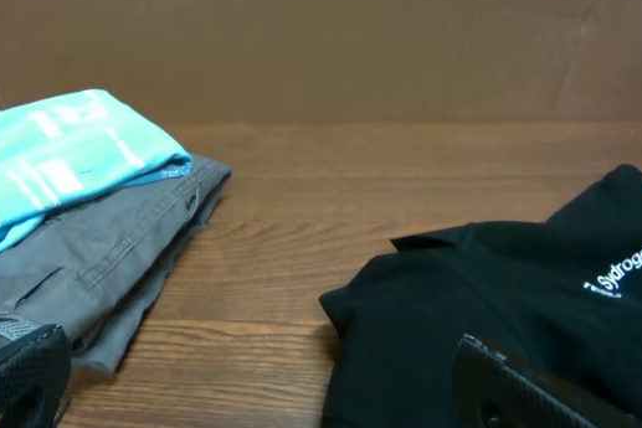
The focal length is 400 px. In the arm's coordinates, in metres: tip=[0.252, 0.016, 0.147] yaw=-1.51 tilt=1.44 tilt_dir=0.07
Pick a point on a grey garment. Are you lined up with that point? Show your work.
Grey garment: pixel (77, 279)
Spot straight below the gripper: below the image
Gap right in the image ≈ -0.114 m
Gap up in the image ≈ 0.115 m
Image right, in the arm's axes = (cos(yaw), sin(yaw)) = (cos(-1.51), sin(-1.51)) = (0.061, -0.998)
Image up, in the arm's axes = (-sin(yaw), cos(yaw)) = (0.998, 0.061)
Move = gap right × image right + gap up × image up = -0.114 × (0.061, -0.998) + 0.115 × (0.998, 0.061) = (0.108, 0.121) m
Target = tip + move = (0.252, 0.016) + (0.108, 0.121) = (0.360, 0.137) m
Length of the move = √(0.108² + 0.121²) = 0.162 m
Lined up (within 0.02 m)? 0.162 ≥ 0.02, so no
